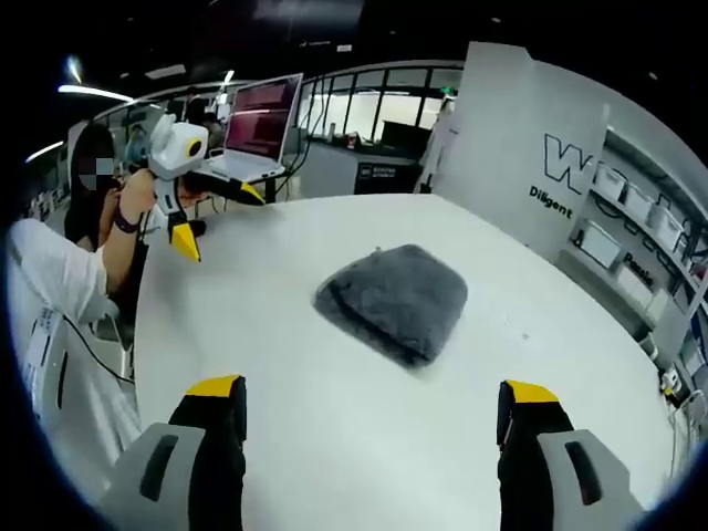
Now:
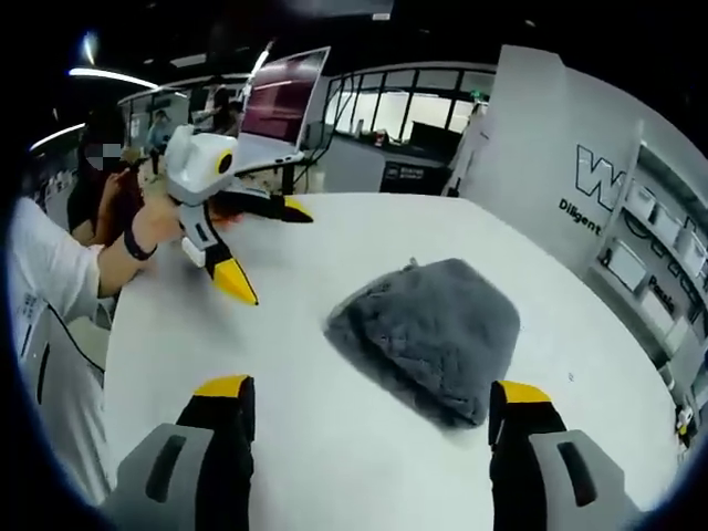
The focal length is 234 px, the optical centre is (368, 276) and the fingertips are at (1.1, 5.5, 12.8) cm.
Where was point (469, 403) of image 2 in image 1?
[420, 342]
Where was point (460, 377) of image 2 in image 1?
[412, 324]
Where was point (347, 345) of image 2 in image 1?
[329, 309]
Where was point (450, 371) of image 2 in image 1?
[405, 320]
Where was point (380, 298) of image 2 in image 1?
[350, 273]
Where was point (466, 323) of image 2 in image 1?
[417, 287]
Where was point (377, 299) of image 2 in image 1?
[348, 274]
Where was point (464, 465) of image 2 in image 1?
[426, 395]
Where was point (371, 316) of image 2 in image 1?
[345, 287]
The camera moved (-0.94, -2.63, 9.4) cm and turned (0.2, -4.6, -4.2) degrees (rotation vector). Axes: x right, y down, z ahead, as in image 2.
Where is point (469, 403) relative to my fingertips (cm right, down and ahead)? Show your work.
In image 1: (420, 342)
Lens distortion: too large to triangulate
Estimated depth ≈ 17.0 cm
Right of the camera ≈ 8.9 cm
Down from the camera ≈ 11.2 cm
Offset = (right, down, depth) - fingertips = (8.9, 11.2, 17.0) - (1.1, 5.5, 12.8) = (7.8, 5.7, 4.2) cm
Would closing now pinch that exact spot? no
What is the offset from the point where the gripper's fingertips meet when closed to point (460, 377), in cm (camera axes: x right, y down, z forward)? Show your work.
In image 1: (412, 324)
Lens distortion: too large to triangulate
Estimated depth ≈ 18.3 cm
Right of the camera ≈ 8.3 cm
Down from the camera ≈ 9.0 cm
Offset = (right, down, depth) - fingertips = (8.3, 9.0, 18.3) - (1.1, 5.5, 12.8) = (7.2, 3.5, 5.5) cm
Would closing now pinch that exact spot? no
